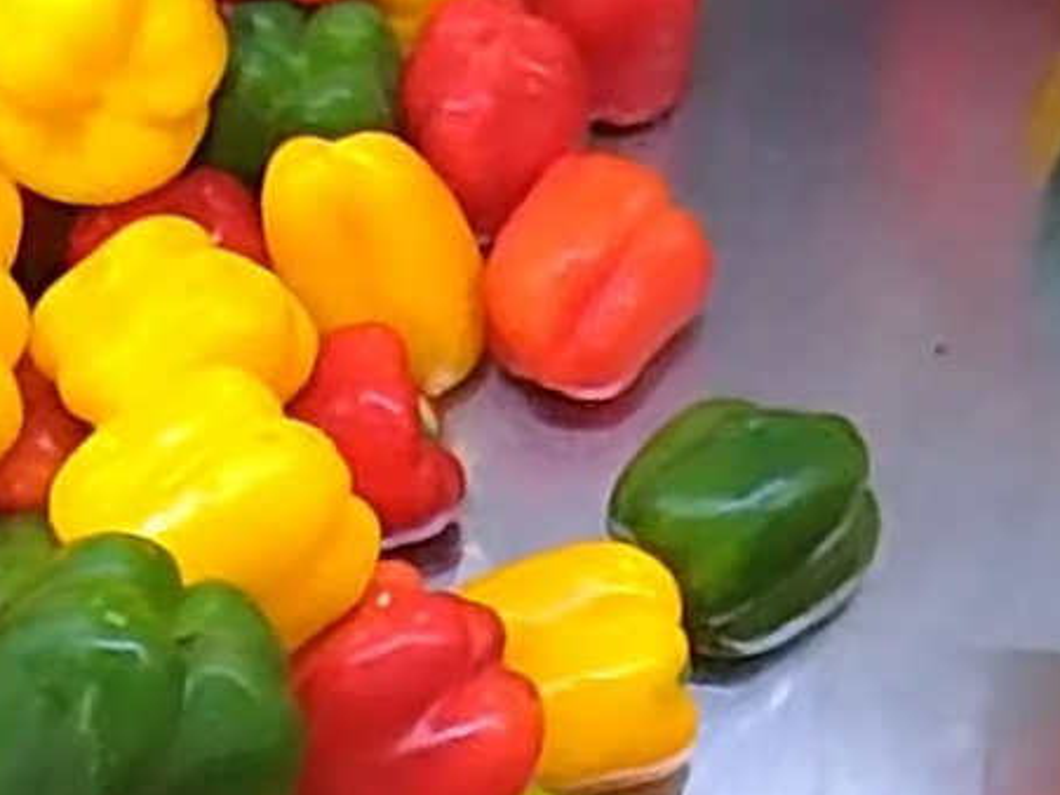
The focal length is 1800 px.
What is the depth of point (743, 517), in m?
0.614
